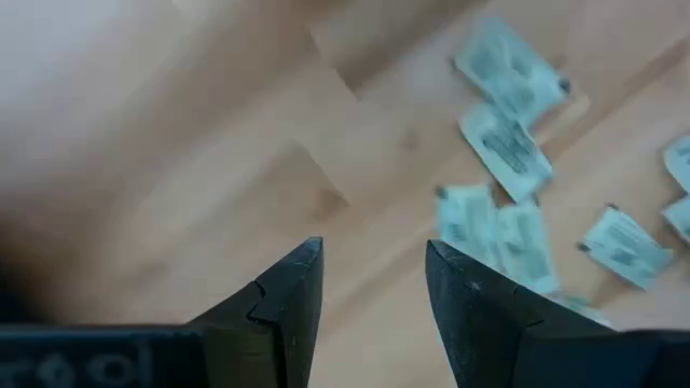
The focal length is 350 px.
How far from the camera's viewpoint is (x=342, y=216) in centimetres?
20.4

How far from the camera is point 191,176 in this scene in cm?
19.3

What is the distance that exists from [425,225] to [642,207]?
143 millimetres

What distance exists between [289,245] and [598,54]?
214 millimetres

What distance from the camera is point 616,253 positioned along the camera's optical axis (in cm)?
22.2

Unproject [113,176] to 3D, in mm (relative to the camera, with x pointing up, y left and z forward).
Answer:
(12, 128, 189)

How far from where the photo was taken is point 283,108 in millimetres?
192

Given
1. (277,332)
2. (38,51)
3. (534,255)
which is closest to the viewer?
(277,332)

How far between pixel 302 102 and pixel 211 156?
0.191 feet

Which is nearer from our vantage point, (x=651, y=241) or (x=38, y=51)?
(x=38, y=51)

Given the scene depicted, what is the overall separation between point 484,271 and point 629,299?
0.218 meters

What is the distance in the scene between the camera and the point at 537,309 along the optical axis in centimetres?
6.4

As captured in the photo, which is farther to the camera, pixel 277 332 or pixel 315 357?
pixel 315 357

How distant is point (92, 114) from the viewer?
0.184 meters

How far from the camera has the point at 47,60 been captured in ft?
0.584

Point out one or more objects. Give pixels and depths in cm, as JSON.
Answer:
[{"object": "scattered sachets", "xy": [507, 140], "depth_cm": 20.5}]

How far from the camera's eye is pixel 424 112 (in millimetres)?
200

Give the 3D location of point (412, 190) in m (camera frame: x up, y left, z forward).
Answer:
(0.004, -0.038, 0.206)
